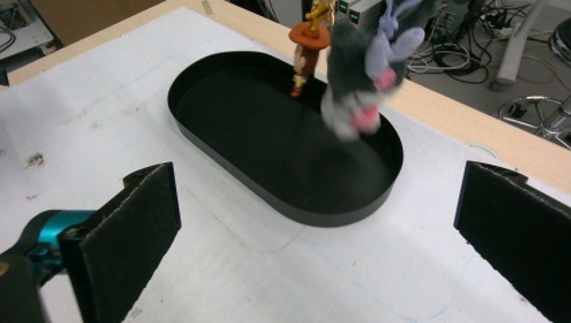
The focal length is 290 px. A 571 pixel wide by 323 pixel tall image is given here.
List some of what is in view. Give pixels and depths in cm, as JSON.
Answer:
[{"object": "black oval tray", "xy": [222, 158], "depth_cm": 29.7}, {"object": "grey plush toy", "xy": [353, 81], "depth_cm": 25.3}]

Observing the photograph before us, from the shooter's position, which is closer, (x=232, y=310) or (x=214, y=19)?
(x=232, y=310)

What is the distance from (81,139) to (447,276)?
0.425 meters

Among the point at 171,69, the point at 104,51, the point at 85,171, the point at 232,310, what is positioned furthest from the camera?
the point at 104,51

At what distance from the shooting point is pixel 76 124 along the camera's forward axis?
1.240ft

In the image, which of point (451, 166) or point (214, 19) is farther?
point (214, 19)

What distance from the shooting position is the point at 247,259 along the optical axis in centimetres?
25.8

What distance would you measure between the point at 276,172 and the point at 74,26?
180.6cm

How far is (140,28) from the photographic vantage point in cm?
51.9

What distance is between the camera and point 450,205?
0.283 m

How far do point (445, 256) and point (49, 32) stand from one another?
2.137 metres

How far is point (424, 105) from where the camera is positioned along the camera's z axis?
39.3cm

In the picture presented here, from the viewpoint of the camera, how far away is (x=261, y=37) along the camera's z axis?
19.56 inches

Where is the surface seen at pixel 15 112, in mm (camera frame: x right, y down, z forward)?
(-369, -67, 398)

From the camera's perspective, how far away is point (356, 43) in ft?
0.773

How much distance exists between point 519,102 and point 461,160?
3.598ft

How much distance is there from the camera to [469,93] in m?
1.313

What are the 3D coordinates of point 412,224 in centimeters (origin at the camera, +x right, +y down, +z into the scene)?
(12.0, 5.9, 27.4)
